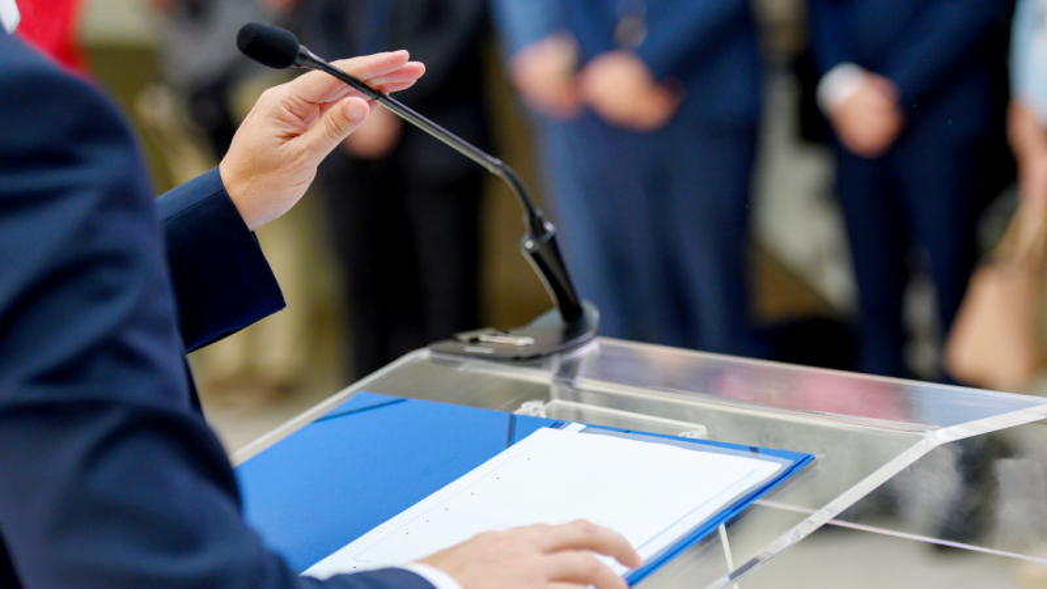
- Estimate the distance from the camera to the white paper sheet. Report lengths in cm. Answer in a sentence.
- The depth is 94.1 cm.
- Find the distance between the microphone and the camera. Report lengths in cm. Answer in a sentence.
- Its depth is about 125.7 cm.
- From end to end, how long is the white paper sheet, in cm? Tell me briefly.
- close to 30.6 cm
